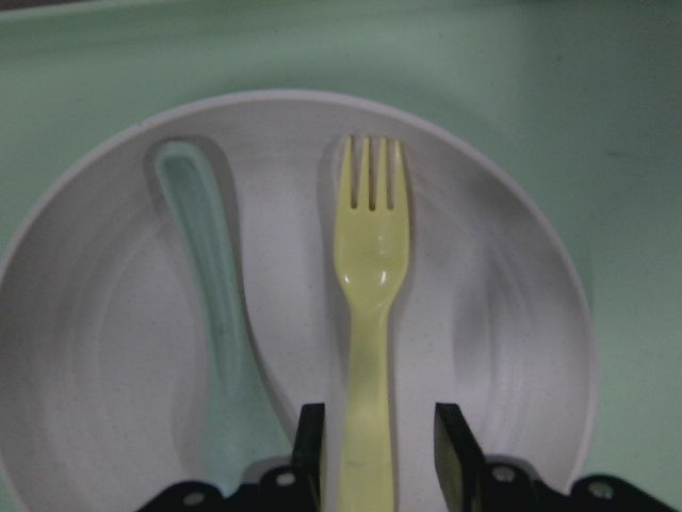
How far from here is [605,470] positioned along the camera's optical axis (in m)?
0.20

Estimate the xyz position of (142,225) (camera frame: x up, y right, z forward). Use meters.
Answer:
(0.011, -0.067, 0.165)

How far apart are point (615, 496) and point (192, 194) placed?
0.14 m

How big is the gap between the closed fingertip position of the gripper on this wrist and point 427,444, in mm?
37

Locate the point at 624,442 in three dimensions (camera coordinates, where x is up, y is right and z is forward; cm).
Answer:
(-7.3, 11.2, 19.4)

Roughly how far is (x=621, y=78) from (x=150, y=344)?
18.6 centimetres

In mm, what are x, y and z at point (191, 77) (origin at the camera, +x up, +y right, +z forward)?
(58, -49, 160)

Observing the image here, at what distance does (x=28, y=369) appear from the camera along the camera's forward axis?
0.16m

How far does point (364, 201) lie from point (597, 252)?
0.09 m

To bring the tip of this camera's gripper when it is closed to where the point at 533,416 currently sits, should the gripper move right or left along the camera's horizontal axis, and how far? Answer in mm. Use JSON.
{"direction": "right", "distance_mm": 58}

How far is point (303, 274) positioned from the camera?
0.17 metres

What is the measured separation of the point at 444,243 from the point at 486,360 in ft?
0.16

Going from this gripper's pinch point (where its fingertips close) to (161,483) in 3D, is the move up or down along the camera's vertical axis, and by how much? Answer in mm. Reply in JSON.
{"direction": "down", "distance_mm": 28}

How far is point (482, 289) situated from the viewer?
174mm

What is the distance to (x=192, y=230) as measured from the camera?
0.16 m

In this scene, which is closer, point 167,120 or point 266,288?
point 167,120

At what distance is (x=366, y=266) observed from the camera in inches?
6.41

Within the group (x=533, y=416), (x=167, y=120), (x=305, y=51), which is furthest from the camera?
(x=533, y=416)

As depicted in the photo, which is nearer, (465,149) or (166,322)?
(465,149)

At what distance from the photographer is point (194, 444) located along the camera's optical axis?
185 millimetres

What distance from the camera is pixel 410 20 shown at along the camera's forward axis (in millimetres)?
159

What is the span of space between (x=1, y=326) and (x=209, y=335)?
0.06m

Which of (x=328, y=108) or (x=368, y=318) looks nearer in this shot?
(x=328, y=108)

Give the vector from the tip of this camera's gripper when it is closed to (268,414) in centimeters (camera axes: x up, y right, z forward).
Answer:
(0.1, -3.9, 1.9)

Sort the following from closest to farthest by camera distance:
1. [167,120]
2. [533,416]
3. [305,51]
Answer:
1. [167,120]
2. [305,51]
3. [533,416]

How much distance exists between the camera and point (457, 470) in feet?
0.41

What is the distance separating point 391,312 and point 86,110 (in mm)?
122
